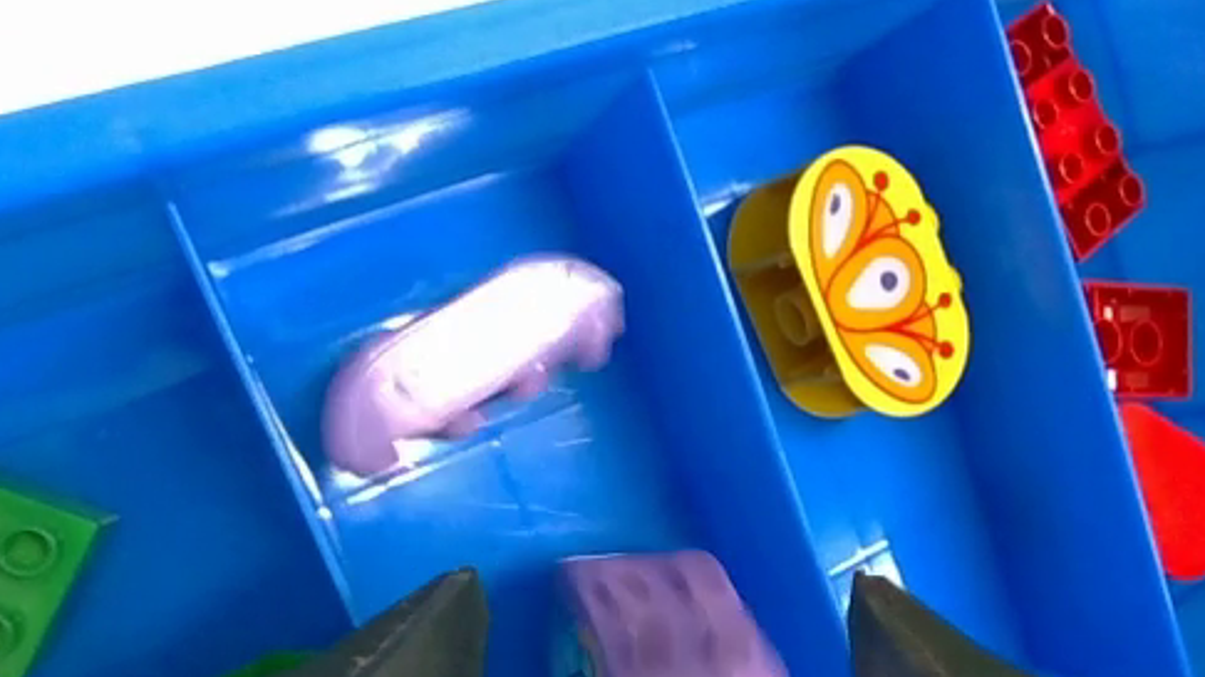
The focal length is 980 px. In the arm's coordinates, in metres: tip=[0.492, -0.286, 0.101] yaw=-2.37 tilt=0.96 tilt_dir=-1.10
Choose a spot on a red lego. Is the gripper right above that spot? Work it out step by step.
Red lego: pixel (1097, 187)
Going straight down, the gripper lands at: (560, 569)
Offset right in the picture ≈ 0.152 m
Offset up in the picture ≈ 0.100 m
Picture right, in the arm's axes = (cos(yaw), sin(yaw)) = (cos(-2.37), sin(-2.37)) = (-0.717, -0.697)
Picture up, in the arm's axes = (-sin(yaw), cos(yaw)) = (0.697, -0.717)
Move = offset right × picture right + offset up × picture up = 0.152 × (-0.717, -0.697) + 0.100 × (0.697, -0.717) = (-0.039, -0.178) m
Goal = tip + move = (0.492, -0.286) + (-0.039, -0.178) = (0.453, -0.464) m
Distance to move = √((-0.039)² + (-0.178)²) = 0.182 m
Lined up (within 0.02 m)? 0.182 ≥ 0.02, so no
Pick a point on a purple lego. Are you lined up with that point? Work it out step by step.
Purple lego: pixel (544, 311)
Going straight down, the gripper lands at: (560, 569)
Offset right in the picture ≈ -0.006 m
Offset up in the picture ≈ 0.052 m
Picture right, in the arm's axes = (cos(yaw), sin(yaw)) = (cos(-2.37), sin(-2.37)) = (-0.717, -0.697)
Picture up, in the arm's axes = (-sin(yaw), cos(yaw)) = (0.697, -0.717)
Move = offset right × picture right + offset up × picture up = -0.006 × (-0.717, -0.697) + 0.052 × (0.697, -0.717) = (0.041, -0.033) m
Goal = tip + move = (0.492, -0.286) + (0.041, -0.033) = (0.533, -0.319) m
Distance to move = √(0.041² + (-0.033)²) = 0.053 m
Lined up (within 0.02 m)? 0.053 ≥ 0.02, so no
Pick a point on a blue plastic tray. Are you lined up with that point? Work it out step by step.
Blue plastic tray: pixel (147, 266)
Going straight down, the gripper lands at: (560, 569)
Offset right in the picture ≈ -0.076 m
Offset up in the picture ≈ 0.058 m
Picture right, in the arm's axes = (cos(yaw), sin(yaw)) = (cos(-2.37), sin(-2.37)) = (-0.717, -0.697)
Picture up, in the arm's axes = (-sin(yaw), cos(yaw)) = (0.697, -0.717)
Move = offset right × picture right + offset up × picture up = -0.076 × (-0.717, -0.697) + 0.058 × (0.697, -0.717) = (0.095, 0.011) m
Goal = tip + move = (0.492, -0.286) + (0.095, 0.011) = (0.587, -0.275) m
Distance to move = √(0.095² + 0.011²) = 0.096 m
Lined up (within 0.02 m)? 0.096 ≥ 0.02, so no
